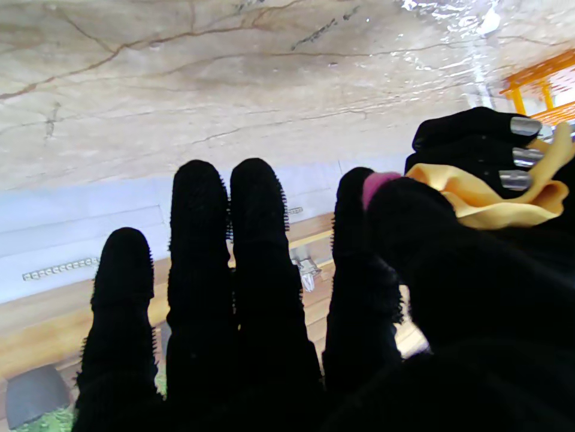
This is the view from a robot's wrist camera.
How long would a straight line from the surface at (27,112) to the surface at (279,251) be, in metres? Format: JSON
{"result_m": 0.198}
Next, the distance between the surface at (378,200) and the surface at (436,99). Use metres. Format: JSON
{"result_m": 0.372}
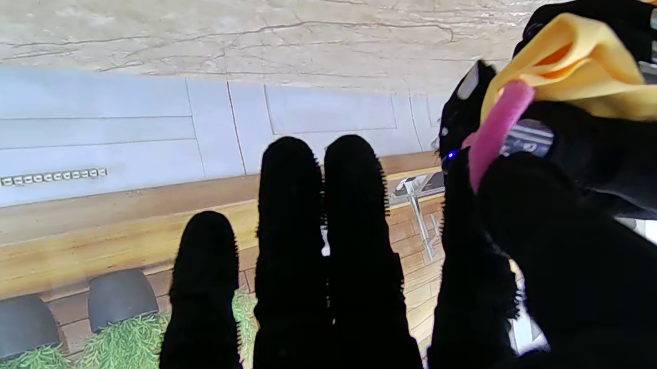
How long would a straight line from the surface at (166,366) to the surface at (85,335) be, in metres? Format: JSON
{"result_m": 0.328}
Next, the distance between the surface at (603,149) and the surface at (138,160). Use metres. Format: JSON
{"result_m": 0.415}
